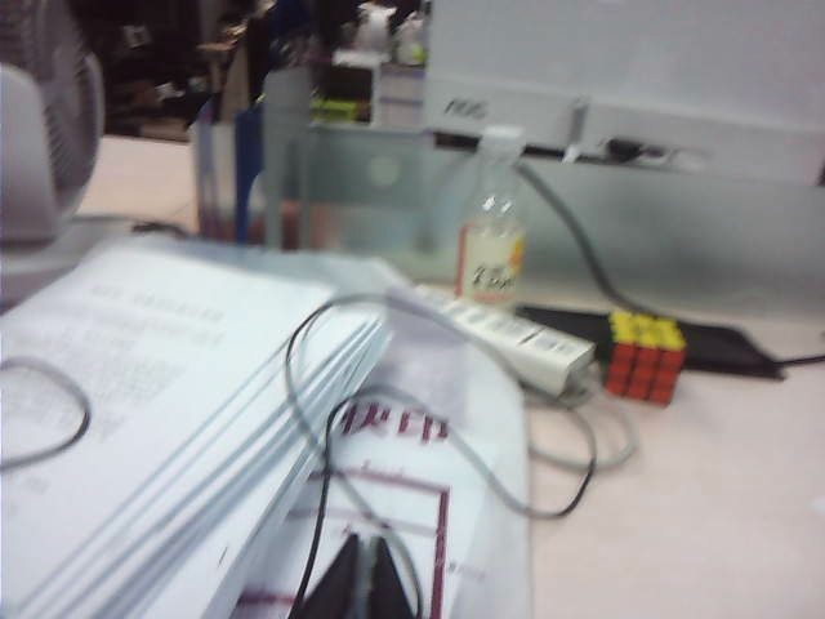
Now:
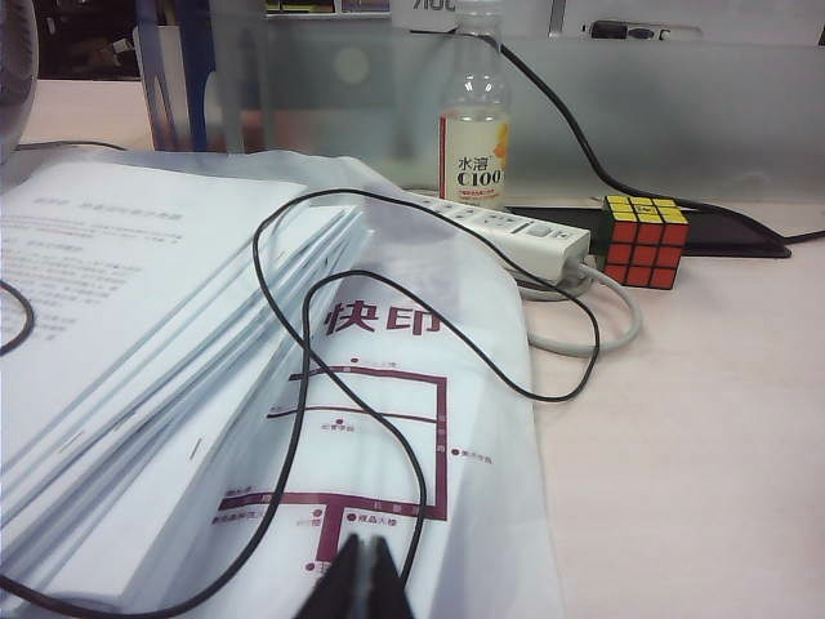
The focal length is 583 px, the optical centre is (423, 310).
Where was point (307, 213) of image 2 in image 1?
[335, 319]
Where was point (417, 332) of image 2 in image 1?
[425, 438]
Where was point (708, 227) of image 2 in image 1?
[707, 345]
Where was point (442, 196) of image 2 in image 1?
[458, 295]
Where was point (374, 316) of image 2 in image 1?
[387, 419]
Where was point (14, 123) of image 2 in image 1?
[74, 198]
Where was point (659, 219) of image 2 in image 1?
[659, 341]
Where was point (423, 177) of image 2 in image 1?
[441, 270]
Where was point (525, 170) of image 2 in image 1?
[537, 271]
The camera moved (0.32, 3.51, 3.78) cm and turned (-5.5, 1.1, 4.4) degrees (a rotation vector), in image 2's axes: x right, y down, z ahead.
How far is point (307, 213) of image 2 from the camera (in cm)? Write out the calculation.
In image 1: (335, 319)
Lens distortion: small
Without the rotation = (335, 319) rotated by (5.5, -1.1, -4.4) degrees = (322, 270)
Disparity in y = 270 - 213 = 57 px
Pixels from centre = 270 - 310 = -40 px
Depth = (focal length * move down - pixels from centre * move ahead) / disparity = (583 * 3.51 - (-40) * 3.78) / 57 = (2046.33 - (-151.2)) / 57 = 2197.53 / 57 = 38.6 cm
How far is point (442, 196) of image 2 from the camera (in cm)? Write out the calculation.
In image 1: (458, 295)
Lens distortion: small
Without the rotation = (458, 295) rotated by (5.5, -1.1, -4.4) degrees = (444, 237)
Disparity in y = 237 - 196 = 41 px
Pixels from centre = 237 - 310 = -73 px
Depth = (focal length * move down - pixels from centre * move ahead) / disparity = (583 * 3.51 - (-73) * 3.78) / 41 = (2046.33 - (-275.94)) / 41 = 2322.27 / 41 = 56.6 cm
